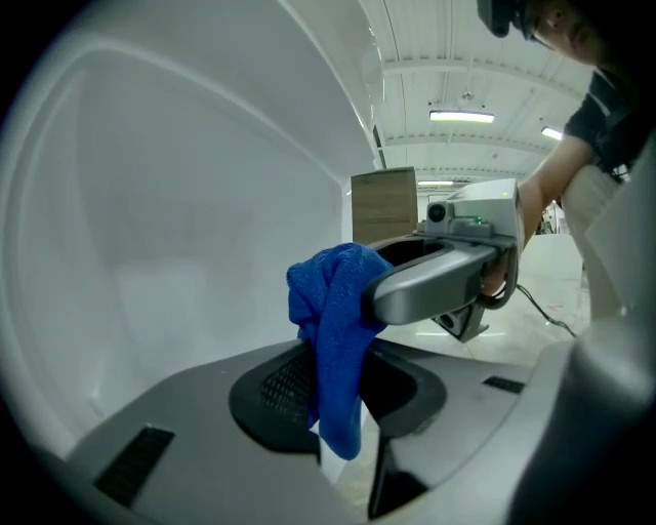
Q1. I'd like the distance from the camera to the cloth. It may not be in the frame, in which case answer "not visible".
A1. 8 cm.

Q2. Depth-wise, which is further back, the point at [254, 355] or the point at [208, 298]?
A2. The point at [208, 298].

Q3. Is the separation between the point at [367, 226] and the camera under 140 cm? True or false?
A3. True.

